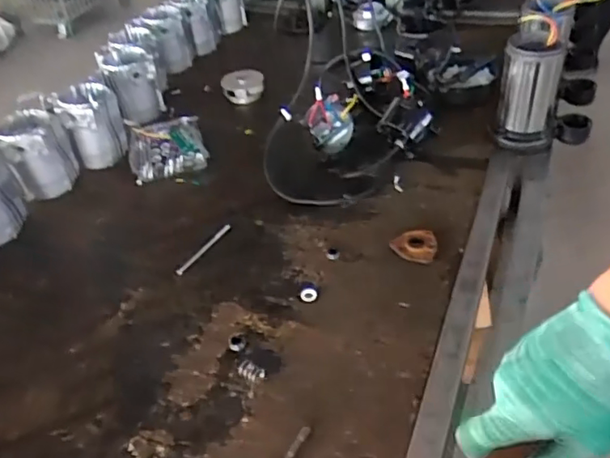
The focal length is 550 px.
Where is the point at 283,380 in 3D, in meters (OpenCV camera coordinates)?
(-0.027, 0.188, 0.687)

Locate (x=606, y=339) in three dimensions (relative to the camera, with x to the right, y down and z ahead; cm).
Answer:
(18.7, 6.9, 34.4)

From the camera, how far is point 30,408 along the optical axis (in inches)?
27.78

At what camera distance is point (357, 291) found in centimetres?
78.1

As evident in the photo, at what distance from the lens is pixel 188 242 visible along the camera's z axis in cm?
90.4

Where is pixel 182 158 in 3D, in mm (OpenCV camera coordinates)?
(-235, -135, 1061)

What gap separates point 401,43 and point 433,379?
833 millimetres

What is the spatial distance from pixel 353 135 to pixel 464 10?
0.676 metres

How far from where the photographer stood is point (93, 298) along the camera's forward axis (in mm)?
822

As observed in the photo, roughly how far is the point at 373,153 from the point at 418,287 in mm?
310

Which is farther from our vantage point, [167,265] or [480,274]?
[167,265]

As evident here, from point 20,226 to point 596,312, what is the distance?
0.909 meters

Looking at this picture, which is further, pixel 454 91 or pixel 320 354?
pixel 454 91

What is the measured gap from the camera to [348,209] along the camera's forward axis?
3.062ft

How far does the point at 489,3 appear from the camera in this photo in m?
1.494

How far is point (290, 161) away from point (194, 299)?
12.38 inches

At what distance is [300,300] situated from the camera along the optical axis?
782 mm

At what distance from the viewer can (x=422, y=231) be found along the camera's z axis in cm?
84.4

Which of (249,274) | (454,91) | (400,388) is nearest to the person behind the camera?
(400,388)

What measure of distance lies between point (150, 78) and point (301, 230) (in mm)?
536

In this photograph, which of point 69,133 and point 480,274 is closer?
point 480,274

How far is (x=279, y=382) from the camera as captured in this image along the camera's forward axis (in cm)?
68.6

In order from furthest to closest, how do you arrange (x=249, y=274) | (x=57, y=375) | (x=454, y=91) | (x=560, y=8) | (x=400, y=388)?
(x=454, y=91) > (x=560, y=8) > (x=249, y=274) > (x=57, y=375) > (x=400, y=388)
